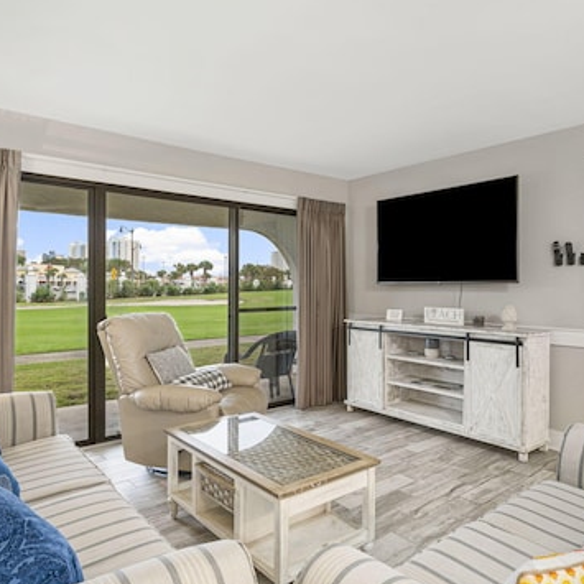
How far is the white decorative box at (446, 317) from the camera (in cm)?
399.2
